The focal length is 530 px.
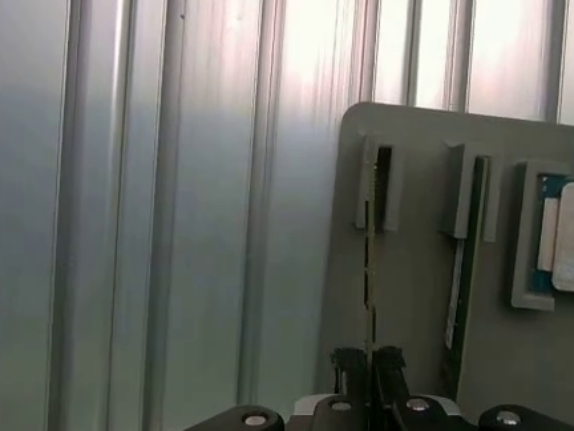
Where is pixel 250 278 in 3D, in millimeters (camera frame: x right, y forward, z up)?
(-15, 225, -27)

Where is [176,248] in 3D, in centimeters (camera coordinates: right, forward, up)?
(-4.6, 22.6, -1.4)

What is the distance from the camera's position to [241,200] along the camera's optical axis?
0.732 feet

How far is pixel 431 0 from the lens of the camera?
21.3cm

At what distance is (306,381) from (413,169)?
0.327 feet

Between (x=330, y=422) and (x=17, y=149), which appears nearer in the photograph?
(x=330, y=422)

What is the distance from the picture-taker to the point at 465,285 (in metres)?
0.195

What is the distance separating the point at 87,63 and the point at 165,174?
0.187 feet

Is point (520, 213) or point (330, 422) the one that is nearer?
point (330, 422)

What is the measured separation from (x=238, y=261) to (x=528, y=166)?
12.4 cm

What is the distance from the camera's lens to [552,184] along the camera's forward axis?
195mm

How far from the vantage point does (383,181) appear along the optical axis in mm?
199

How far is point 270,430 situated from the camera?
0.322 ft

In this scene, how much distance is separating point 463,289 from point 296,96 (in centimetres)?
10.3

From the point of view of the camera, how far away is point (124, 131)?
22.7 centimetres

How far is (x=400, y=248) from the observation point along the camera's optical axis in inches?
8.34

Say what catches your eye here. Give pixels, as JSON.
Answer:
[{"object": "ram", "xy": [371, 249]}]

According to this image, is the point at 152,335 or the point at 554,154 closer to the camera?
the point at 554,154
